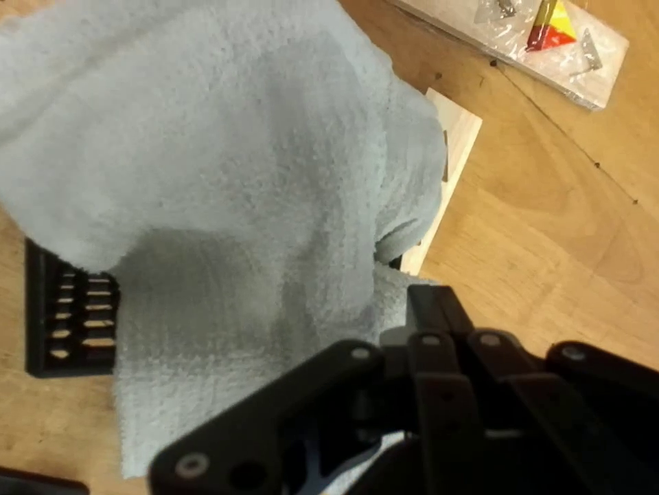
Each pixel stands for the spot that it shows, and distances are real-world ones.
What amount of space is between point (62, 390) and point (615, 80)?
1.470ft

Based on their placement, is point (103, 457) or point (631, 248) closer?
point (103, 457)

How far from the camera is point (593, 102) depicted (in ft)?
1.273

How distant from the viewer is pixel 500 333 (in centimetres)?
12.9

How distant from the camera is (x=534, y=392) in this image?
0.097 meters

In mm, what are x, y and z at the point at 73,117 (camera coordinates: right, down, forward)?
(-75, -38, 149)

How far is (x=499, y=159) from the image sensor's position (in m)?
0.384

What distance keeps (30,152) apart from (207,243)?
57 mm

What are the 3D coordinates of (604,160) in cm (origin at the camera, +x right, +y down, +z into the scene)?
(23.8, -7.5, 43.0)

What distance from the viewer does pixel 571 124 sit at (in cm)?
40.4

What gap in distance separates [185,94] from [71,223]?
5.2 centimetres

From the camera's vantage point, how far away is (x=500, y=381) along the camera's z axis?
0.107m

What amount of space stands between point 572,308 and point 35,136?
1.486 feet

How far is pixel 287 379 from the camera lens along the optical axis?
0.361 feet

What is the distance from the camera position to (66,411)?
11.92 inches

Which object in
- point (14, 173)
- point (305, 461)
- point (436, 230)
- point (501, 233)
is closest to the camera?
point (305, 461)
